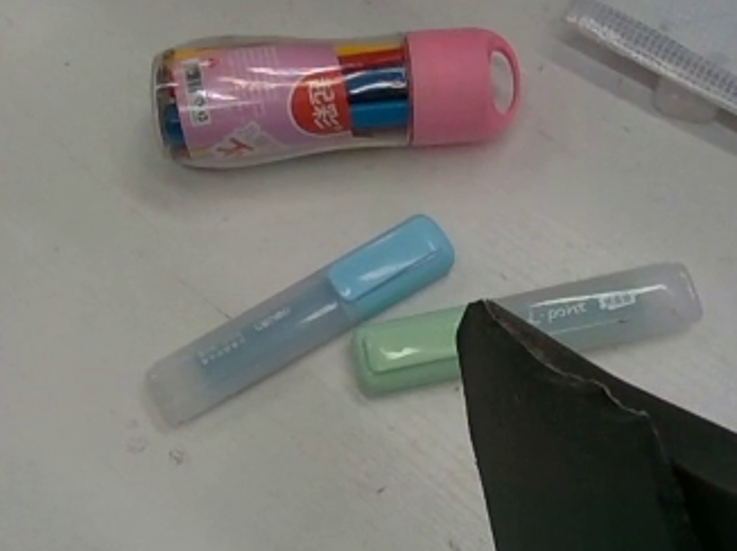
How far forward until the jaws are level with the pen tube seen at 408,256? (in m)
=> Roughly 0.107 m ahead of the tips.
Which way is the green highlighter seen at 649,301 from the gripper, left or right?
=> Right, I think.
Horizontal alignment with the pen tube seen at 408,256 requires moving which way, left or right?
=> Right, that's it.
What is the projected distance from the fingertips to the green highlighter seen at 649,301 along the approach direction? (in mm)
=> 88 mm forward.
